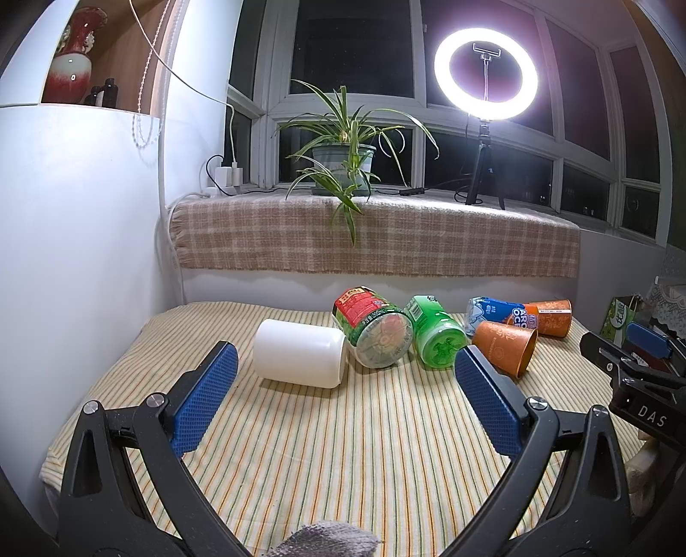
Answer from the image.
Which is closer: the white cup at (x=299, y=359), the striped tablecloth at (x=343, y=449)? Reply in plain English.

Going with the striped tablecloth.

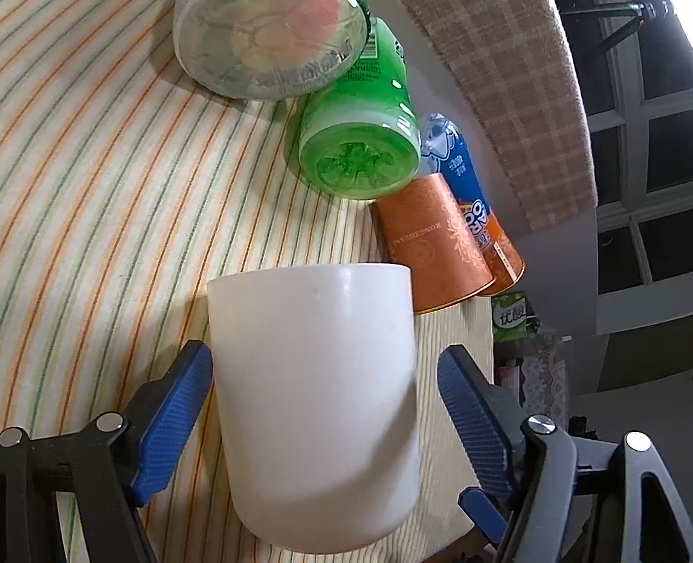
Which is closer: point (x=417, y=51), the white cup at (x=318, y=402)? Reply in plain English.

Going with the white cup at (x=318, y=402).

